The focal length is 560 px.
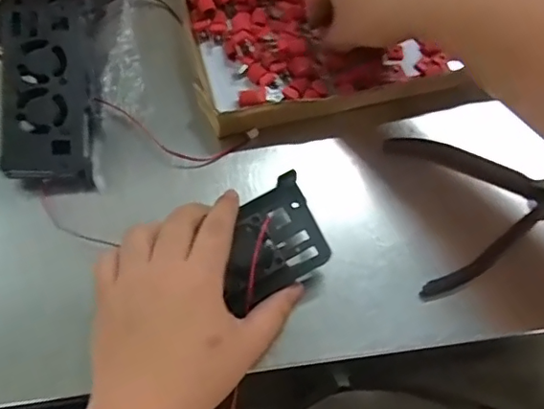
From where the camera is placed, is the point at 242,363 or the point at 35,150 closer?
the point at 242,363

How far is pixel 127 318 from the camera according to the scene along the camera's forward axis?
0.335m

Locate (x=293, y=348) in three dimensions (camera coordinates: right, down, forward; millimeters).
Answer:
(15, 98, 388)

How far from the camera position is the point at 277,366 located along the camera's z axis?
0.382 meters

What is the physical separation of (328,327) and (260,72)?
20.5cm

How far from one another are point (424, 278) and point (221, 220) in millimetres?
155

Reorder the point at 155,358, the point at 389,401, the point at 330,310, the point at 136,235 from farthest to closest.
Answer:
the point at 389,401 > the point at 330,310 > the point at 136,235 > the point at 155,358

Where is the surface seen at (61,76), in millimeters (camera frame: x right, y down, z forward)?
(-163, -100, 425)

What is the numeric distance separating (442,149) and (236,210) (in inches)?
7.04

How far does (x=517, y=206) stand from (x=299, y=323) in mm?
190

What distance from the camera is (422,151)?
0.447m

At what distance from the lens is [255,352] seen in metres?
0.353

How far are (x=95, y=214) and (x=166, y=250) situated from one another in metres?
0.102

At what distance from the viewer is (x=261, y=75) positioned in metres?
0.446

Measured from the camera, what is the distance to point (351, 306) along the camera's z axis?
1.301ft

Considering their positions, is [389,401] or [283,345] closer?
[283,345]

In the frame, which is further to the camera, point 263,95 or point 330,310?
point 263,95

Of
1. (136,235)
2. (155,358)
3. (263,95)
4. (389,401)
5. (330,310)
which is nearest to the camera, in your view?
(155,358)

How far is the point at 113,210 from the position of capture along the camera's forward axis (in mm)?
428

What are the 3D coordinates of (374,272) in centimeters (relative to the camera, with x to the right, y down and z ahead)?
(7.2, 4.8, 40.2)

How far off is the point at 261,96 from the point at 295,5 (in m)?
0.092

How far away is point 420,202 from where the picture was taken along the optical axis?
0.453 metres

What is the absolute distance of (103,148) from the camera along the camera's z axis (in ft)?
1.478
